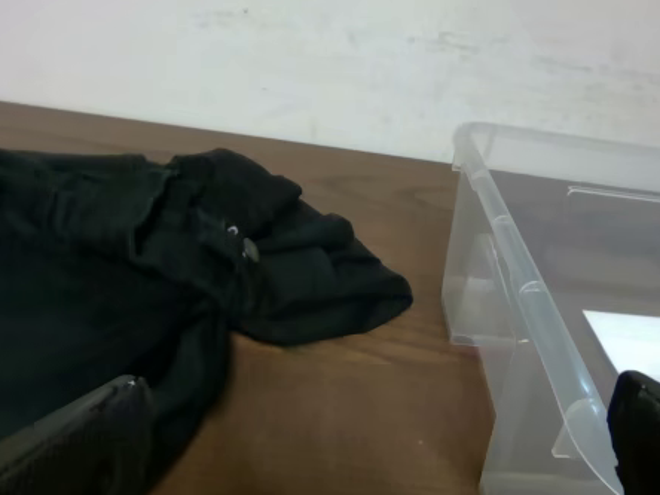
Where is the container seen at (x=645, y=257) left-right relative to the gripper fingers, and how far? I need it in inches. right: 9.1
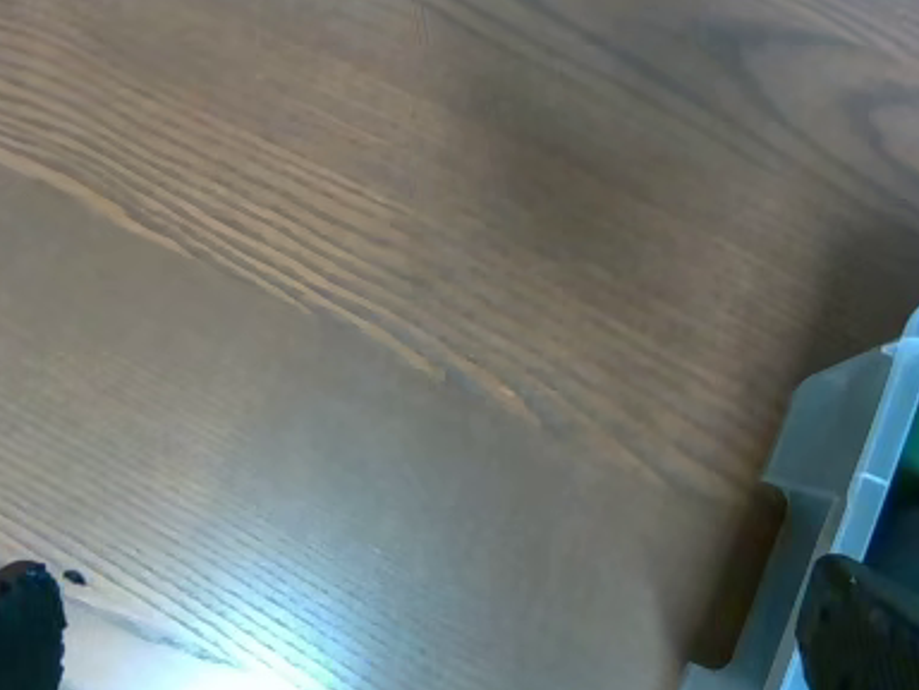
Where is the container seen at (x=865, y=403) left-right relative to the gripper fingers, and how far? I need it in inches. right: 7.4
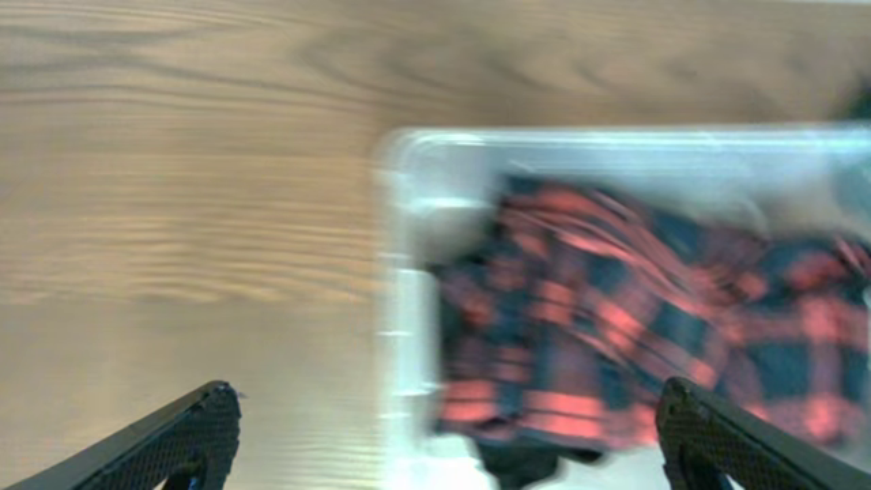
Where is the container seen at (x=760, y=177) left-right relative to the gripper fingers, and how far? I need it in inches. right: 11.7
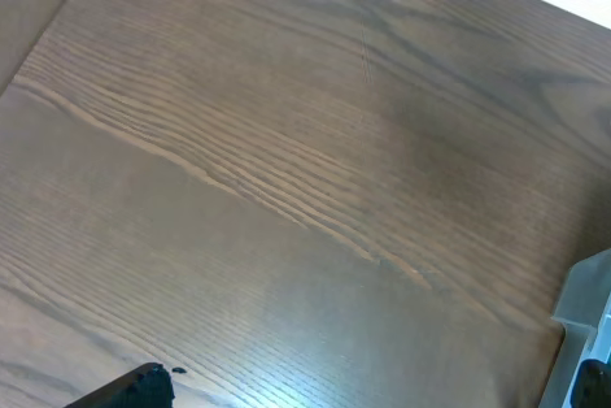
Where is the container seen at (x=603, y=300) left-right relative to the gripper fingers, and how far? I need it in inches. right: 6.9
